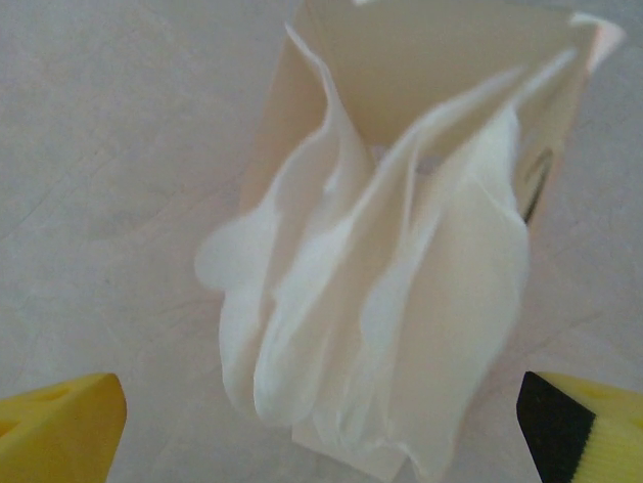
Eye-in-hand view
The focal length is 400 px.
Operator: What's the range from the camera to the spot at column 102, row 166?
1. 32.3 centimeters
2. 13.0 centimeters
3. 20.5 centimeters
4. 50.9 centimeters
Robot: 3
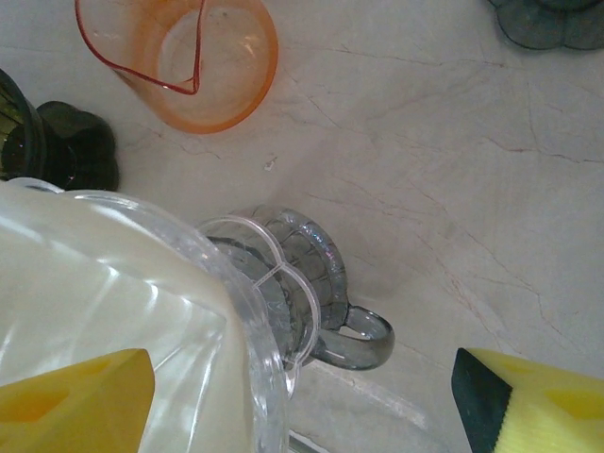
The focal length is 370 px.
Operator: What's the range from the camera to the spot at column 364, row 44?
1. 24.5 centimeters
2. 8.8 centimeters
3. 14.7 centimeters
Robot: 1
